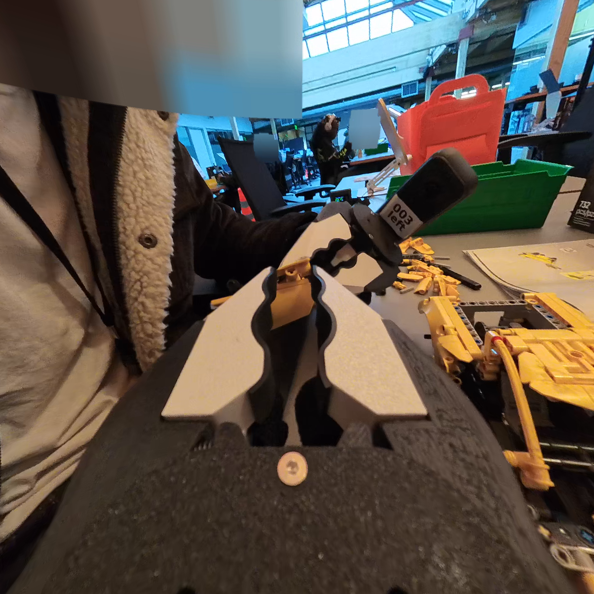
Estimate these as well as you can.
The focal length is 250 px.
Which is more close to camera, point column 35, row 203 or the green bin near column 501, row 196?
Point column 35, row 203.

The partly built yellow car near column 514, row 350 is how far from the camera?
About 15.8 cm from the camera.

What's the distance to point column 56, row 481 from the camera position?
Roughly 21.3 cm from the viewpoint.

